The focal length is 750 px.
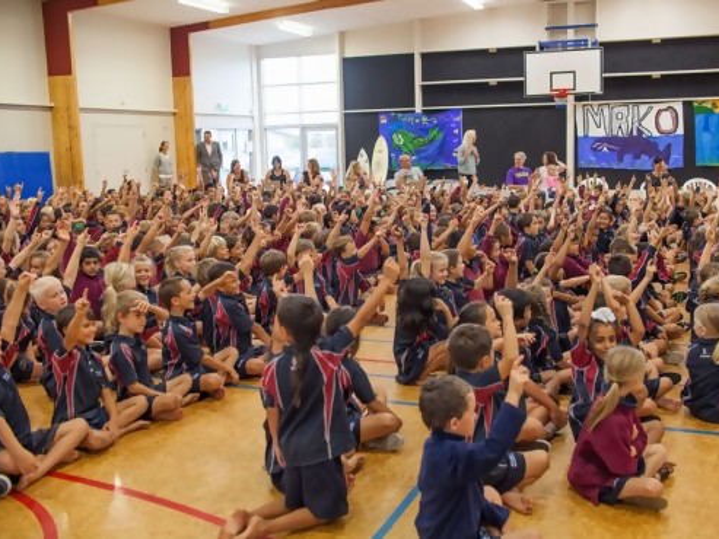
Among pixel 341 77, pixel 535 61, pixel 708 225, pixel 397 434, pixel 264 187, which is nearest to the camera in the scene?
pixel 397 434

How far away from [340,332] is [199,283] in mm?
2375

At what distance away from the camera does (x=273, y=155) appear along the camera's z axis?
2084 centimetres

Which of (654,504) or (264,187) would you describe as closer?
(654,504)

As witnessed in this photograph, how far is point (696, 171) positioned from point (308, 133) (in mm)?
9733

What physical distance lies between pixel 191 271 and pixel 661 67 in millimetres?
12983

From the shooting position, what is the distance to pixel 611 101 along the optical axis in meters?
15.9

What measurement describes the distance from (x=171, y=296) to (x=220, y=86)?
49.3ft

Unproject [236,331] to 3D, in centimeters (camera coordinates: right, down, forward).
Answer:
(-90, 46, 560)

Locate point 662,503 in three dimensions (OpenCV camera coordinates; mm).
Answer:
(1374, 1061, 3355)

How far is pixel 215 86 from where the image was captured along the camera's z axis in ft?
61.6

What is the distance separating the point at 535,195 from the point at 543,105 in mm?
7994

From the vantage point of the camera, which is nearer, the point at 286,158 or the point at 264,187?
the point at 264,187

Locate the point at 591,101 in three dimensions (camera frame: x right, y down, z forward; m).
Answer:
(5.04, -3.66, 16.15)

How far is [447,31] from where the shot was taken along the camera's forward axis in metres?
17.3

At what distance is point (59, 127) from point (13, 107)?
3.15 feet

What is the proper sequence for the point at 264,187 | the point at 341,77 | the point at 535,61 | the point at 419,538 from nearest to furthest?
the point at 419,538 < the point at 264,187 < the point at 535,61 < the point at 341,77

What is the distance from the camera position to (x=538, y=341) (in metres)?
4.83

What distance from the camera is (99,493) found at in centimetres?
384

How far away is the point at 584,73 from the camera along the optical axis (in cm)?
1517

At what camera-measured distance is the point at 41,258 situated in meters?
5.88

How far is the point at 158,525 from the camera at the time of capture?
3.50 meters

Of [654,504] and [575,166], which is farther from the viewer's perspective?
[575,166]
